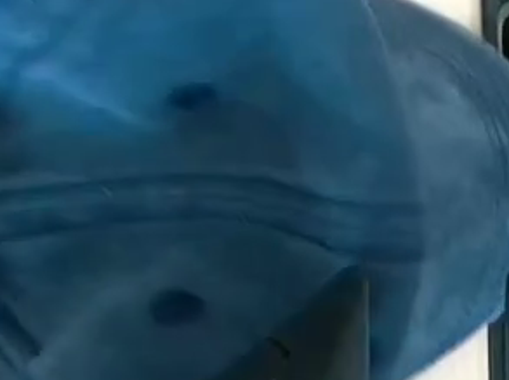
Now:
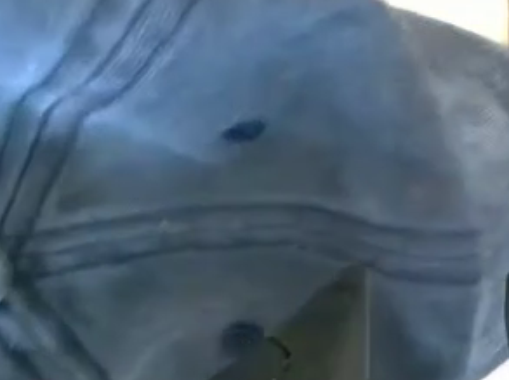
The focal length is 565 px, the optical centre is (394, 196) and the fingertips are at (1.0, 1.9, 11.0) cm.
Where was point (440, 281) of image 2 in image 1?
[384, 259]
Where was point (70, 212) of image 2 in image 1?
[0, 177]
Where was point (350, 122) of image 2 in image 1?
[302, 92]
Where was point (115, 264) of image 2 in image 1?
[49, 233]
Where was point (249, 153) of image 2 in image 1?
[195, 121]
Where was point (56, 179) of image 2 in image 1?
out of view
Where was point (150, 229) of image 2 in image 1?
[88, 198]
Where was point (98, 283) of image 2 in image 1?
[29, 253]
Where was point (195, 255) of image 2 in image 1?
[135, 226]
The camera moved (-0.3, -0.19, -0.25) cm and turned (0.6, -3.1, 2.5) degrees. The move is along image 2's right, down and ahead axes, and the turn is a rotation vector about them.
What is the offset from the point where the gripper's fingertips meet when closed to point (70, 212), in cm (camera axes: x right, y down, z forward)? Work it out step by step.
In image 1: (0, 177)
Lens distortion: small, but the parallax is too slight for a reliable depth
Estimated depth ≈ 11.8 cm
Right of the camera = (x - centre x) · depth / focal length = (70 - 394) · 11.8 / 565 = -6.8 cm
Down from the camera = (y - centre y) · depth / focal length = (212 - 196) · 11.8 / 565 = 0.3 cm
Offset = (right, down, depth) - fingertips = (-6.8, 0.3, 11.8) - (1.0, 1.9, 11.0) = (-7.8, -1.6, 0.8) cm
Between the fingers? no
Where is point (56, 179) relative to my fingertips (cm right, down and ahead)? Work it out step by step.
In image 1: out of view, so can't triangulate
Estimated depth ≈ 11.5 cm
Right of the camera = (x - centre x) · depth / focal length = (56 - 394) · 11.5 / 565 = -6.9 cm
Down from the camera = (y - centre y) · depth / focal length = (179 - 196) · 11.5 / 565 = -0.3 cm
Offset = (right, down, depth) - fingertips = (-6.9, -0.3, 11.5) - (1.0, 1.9, 11.0) = (-7.9, -2.2, 0.5) cm
Between the fingers? no
